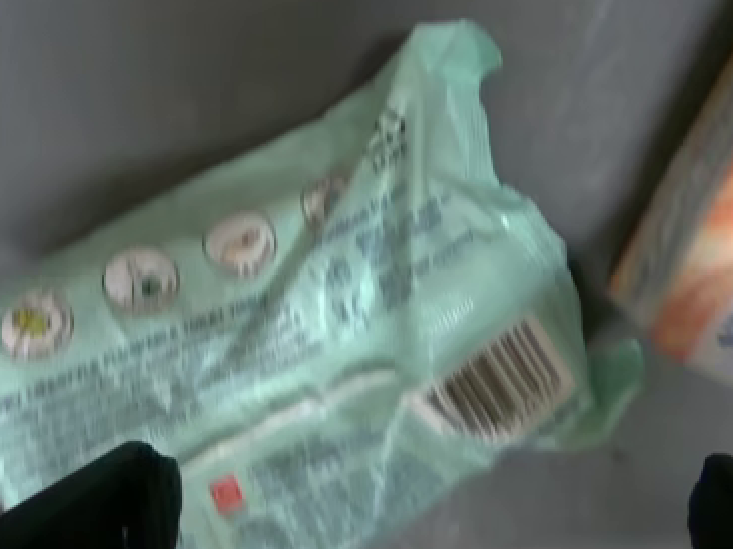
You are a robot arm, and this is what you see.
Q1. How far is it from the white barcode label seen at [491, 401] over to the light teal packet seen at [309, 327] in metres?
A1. 0.03 m

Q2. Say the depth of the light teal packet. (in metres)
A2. 0.11 m

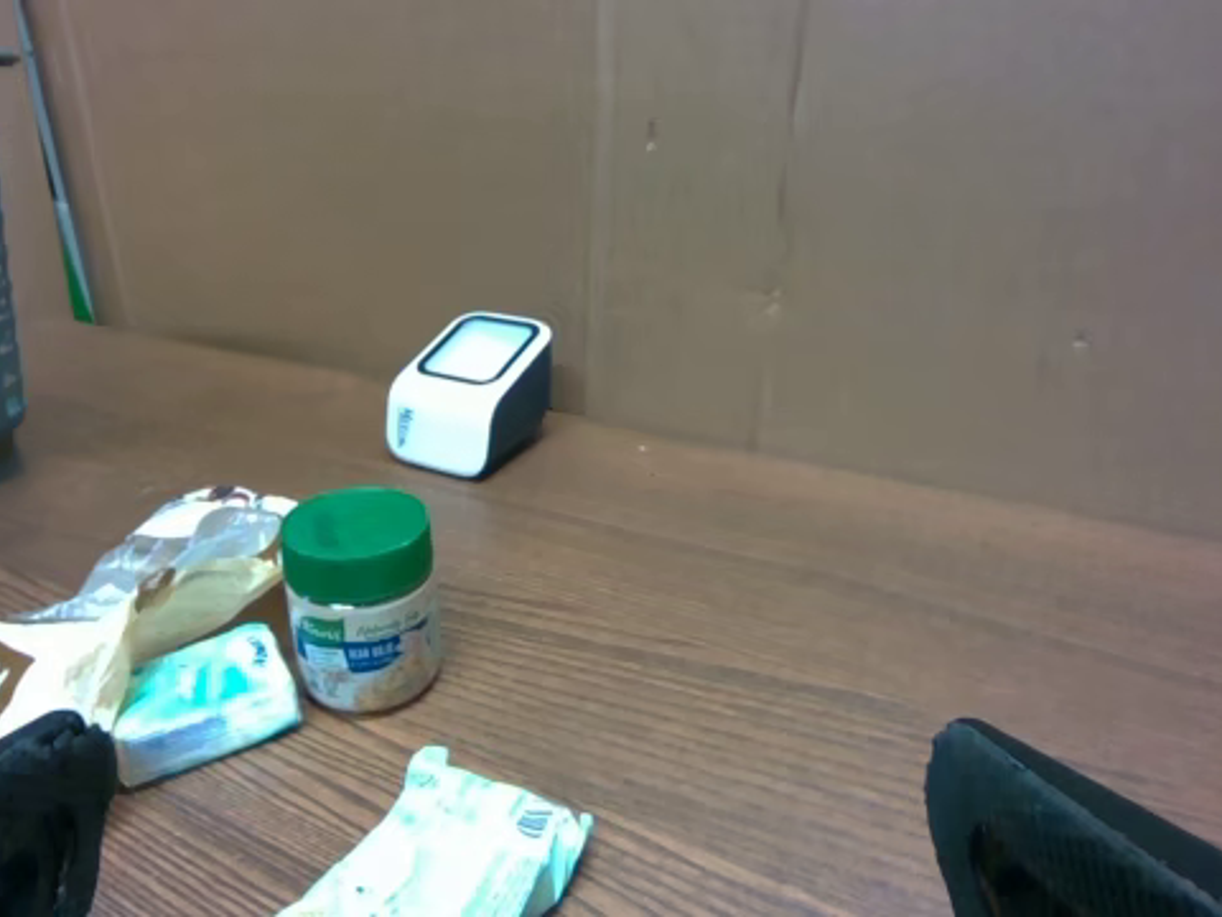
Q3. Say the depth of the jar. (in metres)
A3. 0.34 m

